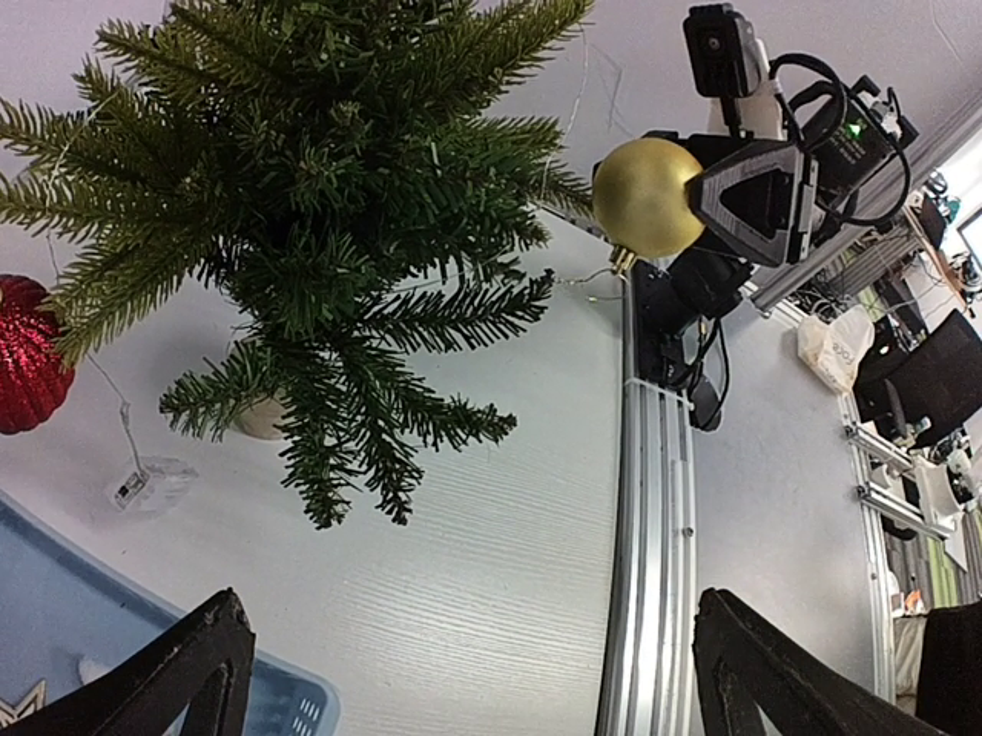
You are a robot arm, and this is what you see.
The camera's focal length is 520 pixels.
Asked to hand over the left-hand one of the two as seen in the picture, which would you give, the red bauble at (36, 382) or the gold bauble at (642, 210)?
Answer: the red bauble
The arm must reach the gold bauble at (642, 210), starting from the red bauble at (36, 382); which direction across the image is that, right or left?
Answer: right
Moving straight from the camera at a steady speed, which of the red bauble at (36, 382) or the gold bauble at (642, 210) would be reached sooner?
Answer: the red bauble
